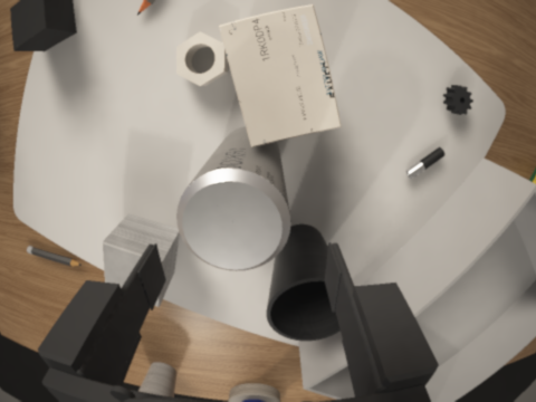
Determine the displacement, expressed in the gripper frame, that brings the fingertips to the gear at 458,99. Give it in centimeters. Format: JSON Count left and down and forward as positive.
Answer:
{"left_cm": -18.6, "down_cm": -6.7, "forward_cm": 14.1}
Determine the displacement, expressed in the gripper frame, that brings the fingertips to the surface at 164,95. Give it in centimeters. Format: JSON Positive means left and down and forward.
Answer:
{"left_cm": 8.1, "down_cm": -6.0, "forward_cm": 15.6}
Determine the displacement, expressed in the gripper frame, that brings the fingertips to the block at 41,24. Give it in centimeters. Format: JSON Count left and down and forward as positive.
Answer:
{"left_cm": 18.1, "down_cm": -14.2, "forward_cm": 10.8}
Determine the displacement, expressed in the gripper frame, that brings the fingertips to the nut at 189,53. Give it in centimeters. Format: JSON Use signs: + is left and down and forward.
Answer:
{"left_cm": 5.3, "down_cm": -9.4, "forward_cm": 14.2}
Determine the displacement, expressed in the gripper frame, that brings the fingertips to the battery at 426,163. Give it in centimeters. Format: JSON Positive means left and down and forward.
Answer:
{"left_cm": -16.0, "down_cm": -0.2, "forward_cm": 14.5}
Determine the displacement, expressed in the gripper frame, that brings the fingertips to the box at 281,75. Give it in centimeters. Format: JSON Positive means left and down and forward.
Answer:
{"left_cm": -1.7, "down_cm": -6.9, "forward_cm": 5.6}
